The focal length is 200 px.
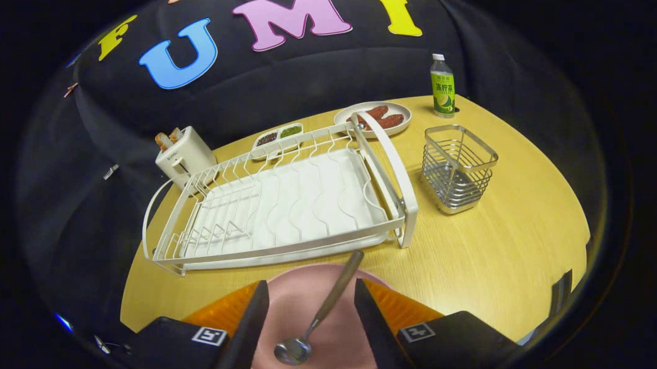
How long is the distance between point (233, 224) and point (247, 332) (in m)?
0.278

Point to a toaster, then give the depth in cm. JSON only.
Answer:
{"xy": [183, 153], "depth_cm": 41.5}

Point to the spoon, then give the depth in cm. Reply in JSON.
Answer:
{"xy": [316, 315], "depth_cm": 18.6}

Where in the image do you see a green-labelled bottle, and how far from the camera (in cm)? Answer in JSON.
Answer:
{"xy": [442, 87], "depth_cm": 38.4}

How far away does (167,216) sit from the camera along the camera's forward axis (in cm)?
46.6

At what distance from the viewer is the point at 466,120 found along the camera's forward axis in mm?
422

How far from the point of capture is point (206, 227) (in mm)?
361

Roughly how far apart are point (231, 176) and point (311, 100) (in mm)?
432

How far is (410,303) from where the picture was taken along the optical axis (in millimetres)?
93

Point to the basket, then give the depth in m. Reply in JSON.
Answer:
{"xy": [458, 167], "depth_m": 0.198}

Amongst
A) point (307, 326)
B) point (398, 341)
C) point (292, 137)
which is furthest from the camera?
point (292, 137)

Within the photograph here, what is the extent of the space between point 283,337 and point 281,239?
0.548 feet

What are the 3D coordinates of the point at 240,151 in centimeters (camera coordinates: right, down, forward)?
(-28.3, -12.9, 60.8)

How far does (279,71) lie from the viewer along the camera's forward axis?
59.1cm

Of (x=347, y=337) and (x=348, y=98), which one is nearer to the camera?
(x=347, y=337)

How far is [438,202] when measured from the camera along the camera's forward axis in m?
0.264

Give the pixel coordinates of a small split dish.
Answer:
(278, 140)

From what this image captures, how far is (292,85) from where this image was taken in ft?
2.084

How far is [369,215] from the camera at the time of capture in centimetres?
28.7

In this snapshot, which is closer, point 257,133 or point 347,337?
point 347,337

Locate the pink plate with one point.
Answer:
(338, 355)

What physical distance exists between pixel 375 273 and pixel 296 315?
11.4cm

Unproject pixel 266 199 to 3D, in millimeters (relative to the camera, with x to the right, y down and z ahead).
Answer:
(-119, 32, 375)
